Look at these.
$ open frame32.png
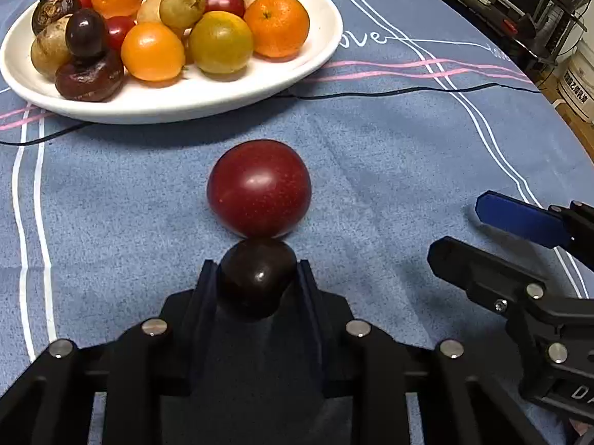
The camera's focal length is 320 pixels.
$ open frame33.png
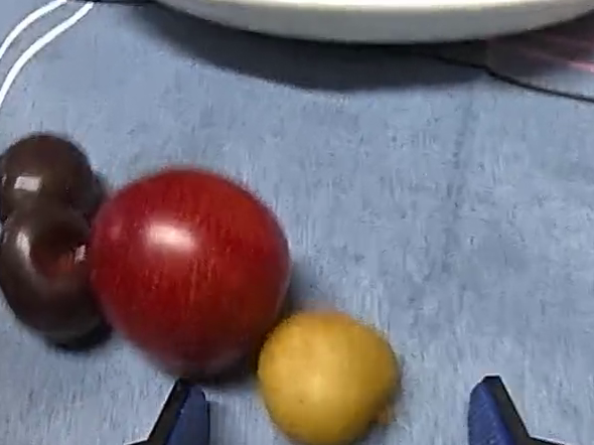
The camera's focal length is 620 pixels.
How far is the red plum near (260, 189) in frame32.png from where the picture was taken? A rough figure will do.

Maybe 12 centimeters.

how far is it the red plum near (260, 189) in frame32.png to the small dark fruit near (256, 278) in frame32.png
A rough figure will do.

About 3 centimeters, straight-line.

